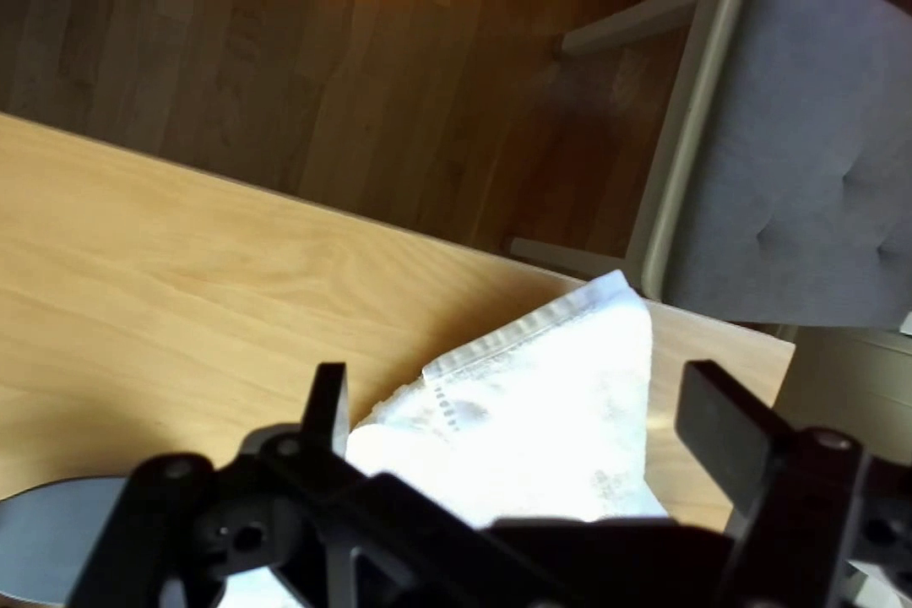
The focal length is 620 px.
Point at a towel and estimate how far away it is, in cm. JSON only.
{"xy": [510, 433], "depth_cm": 38.1}
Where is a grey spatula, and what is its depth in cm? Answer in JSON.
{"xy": [22, 537], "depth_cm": 33.6}
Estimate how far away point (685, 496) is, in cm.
46.9
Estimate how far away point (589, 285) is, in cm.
35.7
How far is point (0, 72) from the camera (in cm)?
96.7
